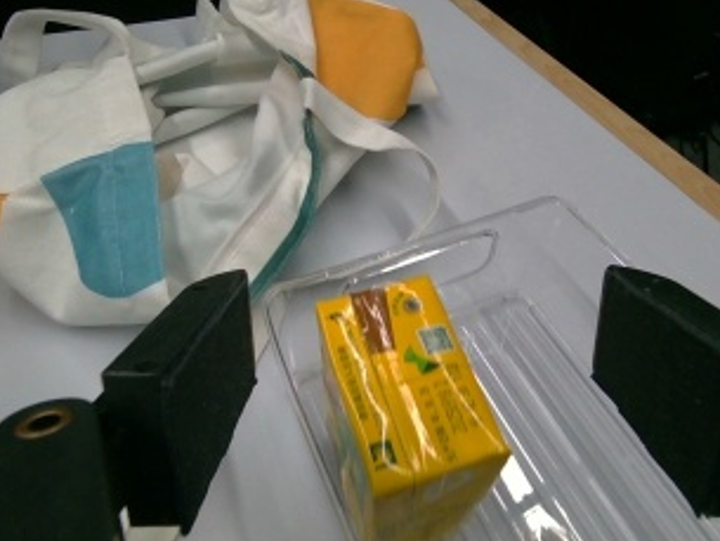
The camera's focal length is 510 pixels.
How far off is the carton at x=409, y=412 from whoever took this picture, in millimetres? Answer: roughly 141 mm
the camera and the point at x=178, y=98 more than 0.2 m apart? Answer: yes
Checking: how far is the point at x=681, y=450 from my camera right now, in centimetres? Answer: roughly 7.6 cm
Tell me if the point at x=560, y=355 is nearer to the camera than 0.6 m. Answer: yes
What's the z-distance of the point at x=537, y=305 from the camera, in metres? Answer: roughly 0.306 m
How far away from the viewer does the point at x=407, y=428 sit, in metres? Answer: roughly 0.138 m
